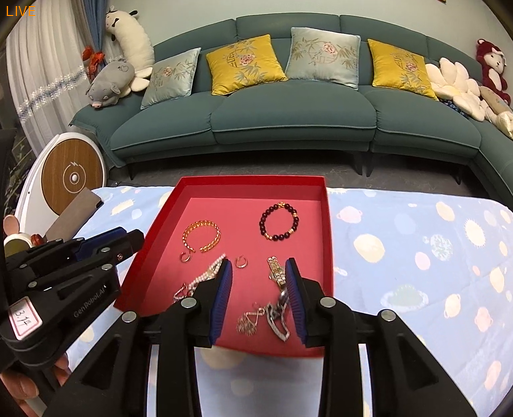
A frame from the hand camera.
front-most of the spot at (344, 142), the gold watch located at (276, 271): the gold watch located at (276, 271)
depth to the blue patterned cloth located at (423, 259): 21.4 centimeters
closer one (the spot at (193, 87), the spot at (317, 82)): the spot at (317, 82)
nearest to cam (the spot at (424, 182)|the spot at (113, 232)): the spot at (113, 232)
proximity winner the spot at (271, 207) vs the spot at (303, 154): the spot at (271, 207)
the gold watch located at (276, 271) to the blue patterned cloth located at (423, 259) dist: 21.7 centimeters
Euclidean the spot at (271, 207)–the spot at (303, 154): 90.5 centimeters
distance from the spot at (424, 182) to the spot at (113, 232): 127.3 centimeters
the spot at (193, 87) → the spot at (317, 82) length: 77.9 centimeters
